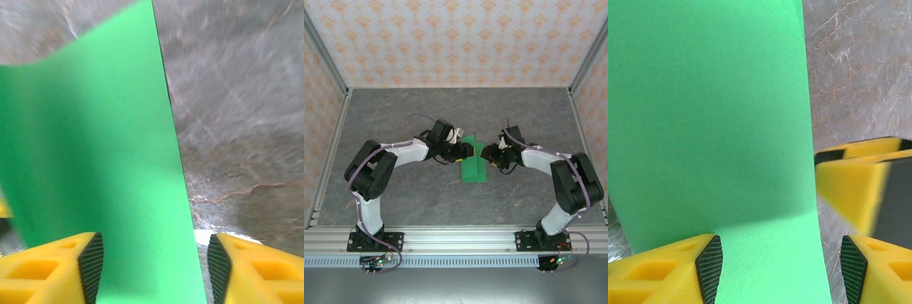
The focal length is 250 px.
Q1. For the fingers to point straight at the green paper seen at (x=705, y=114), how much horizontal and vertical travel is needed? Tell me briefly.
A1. The move is 2.6 centimeters to the left and 4.7 centimeters up.

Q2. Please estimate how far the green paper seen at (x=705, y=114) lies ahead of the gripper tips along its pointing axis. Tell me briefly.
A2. Approx. 1.1 centimeters.

